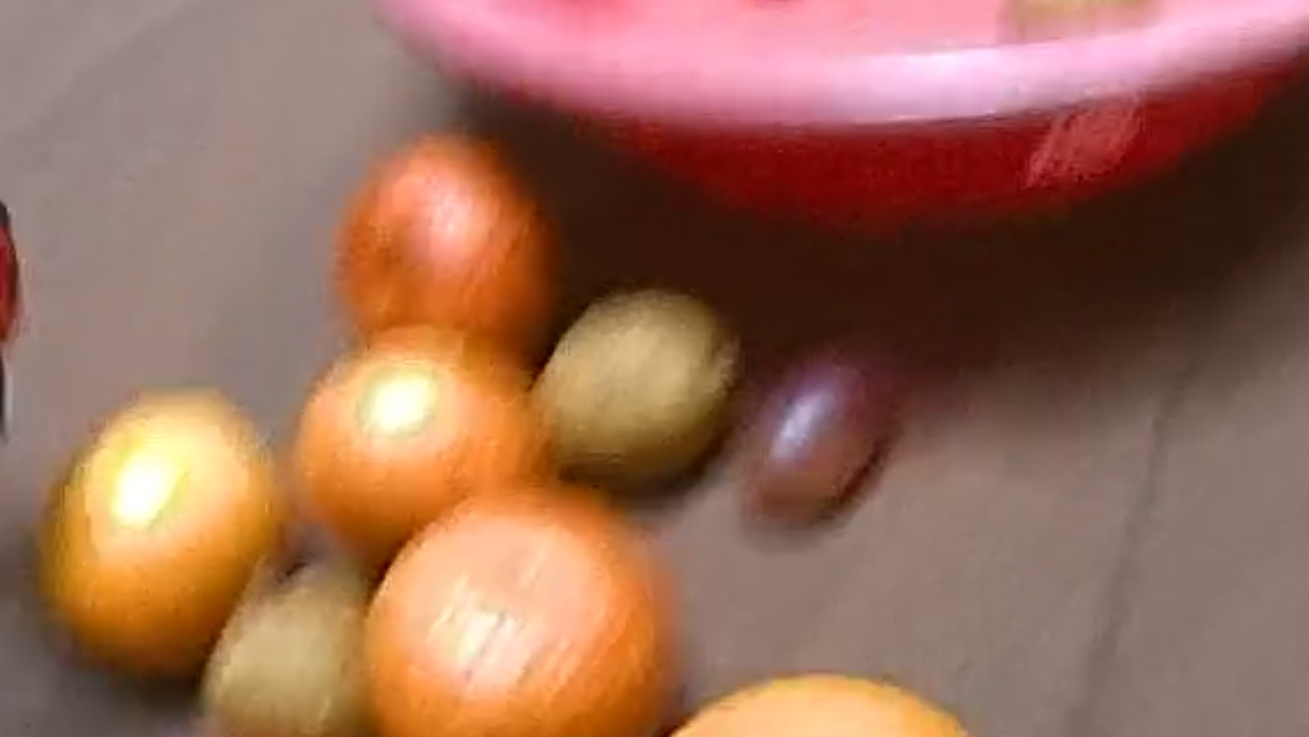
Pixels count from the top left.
Query: Edge to edge, how wide is the brown fruit at pixel 638,386?
a) 0.027 metres
b) 0.069 metres
c) 0.043 metres
Result: a) 0.027 metres
Query: Give me the depth of the brown fruit at pixel 638,386.
a) 0.194 metres
b) 0.279 metres
c) 0.135 metres
d) 0.094 metres
Result: a) 0.194 metres
